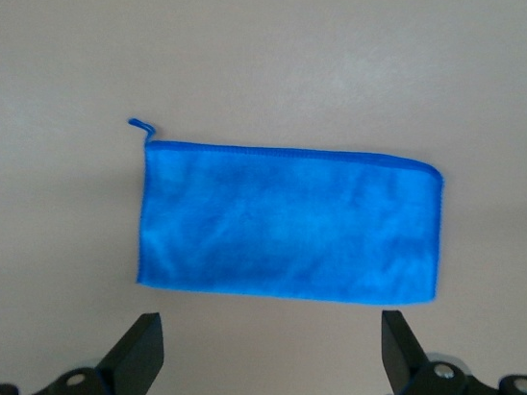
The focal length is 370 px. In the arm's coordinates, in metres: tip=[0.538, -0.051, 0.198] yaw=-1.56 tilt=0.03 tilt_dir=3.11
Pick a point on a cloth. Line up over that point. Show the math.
Cloth: at (276, 222)
Where the gripper would land: (283, 214)
Error right in the picture ≈ -0.008 m
Error up in the picture ≈ -0.008 m
Picture right, in the arm's axes = (cos(yaw), sin(yaw)) = (cos(-1.56), sin(-1.56)) = (0.011, -1.000)
Picture up, in the arm's axes = (-sin(yaw), cos(yaw)) = (1.000, 0.011)
Move = error right · picture right + error up · picture up = -0.008 · (0.011, -1.000) + (-0.008) · (1.000, 0.011) = (-0.008, 0.008) m
Goal = tip + move = (0.538, -0.051) + (-0.008, 0.008) = (0.530, -0.043) m
Length of the move = √((-0.008)² + 0.008²) = 0.011 m
Already lined up (within 0.02 m)? 0.011 < 0.02, so yes
